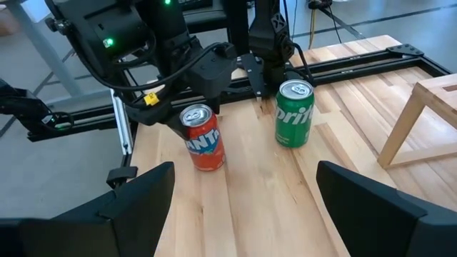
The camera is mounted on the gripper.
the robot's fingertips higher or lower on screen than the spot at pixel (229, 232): higher
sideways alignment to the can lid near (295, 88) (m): right 0.11
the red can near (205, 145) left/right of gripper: left
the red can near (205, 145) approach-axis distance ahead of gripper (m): 0.26
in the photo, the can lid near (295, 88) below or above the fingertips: above
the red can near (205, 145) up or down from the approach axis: down
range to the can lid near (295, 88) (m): 0.39
